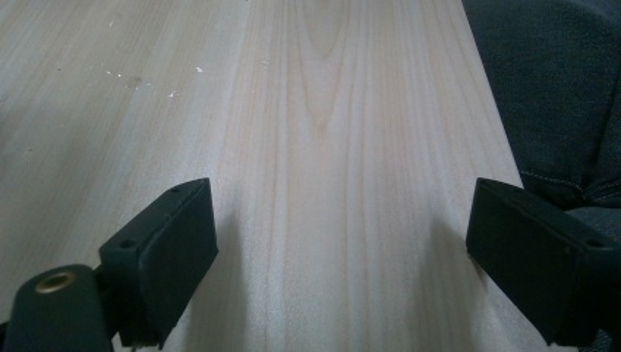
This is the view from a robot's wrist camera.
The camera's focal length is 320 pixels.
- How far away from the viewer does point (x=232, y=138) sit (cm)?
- 12.3 cm
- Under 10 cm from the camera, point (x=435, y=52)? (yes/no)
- no
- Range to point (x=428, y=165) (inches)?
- 4.7 in
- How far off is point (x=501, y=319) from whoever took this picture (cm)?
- 9.4 cm
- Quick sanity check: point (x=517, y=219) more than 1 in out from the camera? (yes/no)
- yes
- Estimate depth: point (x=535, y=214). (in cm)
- 6.9 cm
